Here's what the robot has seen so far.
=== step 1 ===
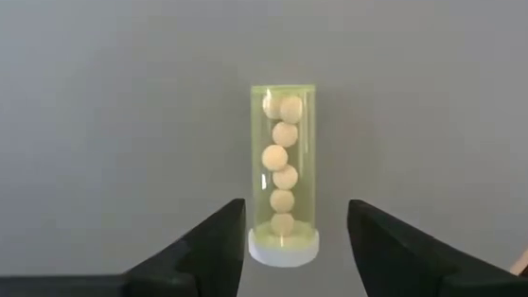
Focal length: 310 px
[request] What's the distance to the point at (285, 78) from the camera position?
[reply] 11.6 cm.
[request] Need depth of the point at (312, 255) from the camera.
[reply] 10.9 cm.
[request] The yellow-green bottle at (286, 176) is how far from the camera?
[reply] 11.4 cm.
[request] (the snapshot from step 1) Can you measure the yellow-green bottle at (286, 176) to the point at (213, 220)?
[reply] 3.7 cm.
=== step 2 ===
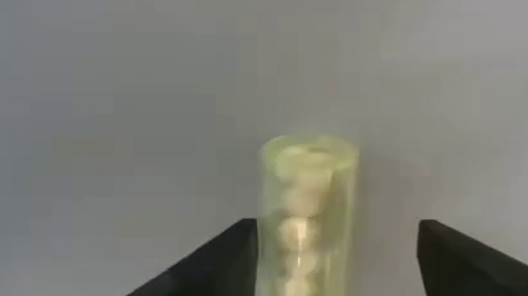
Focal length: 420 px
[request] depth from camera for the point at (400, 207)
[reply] 11.9 cm.
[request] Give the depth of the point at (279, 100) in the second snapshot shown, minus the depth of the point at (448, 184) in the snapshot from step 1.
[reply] -2.4 cm.
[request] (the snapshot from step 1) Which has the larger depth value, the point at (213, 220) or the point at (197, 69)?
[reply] The point at (197, 69).
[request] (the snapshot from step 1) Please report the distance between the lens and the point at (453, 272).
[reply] 5.7 cm.
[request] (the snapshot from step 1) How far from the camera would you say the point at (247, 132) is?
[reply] 11.9 cm.
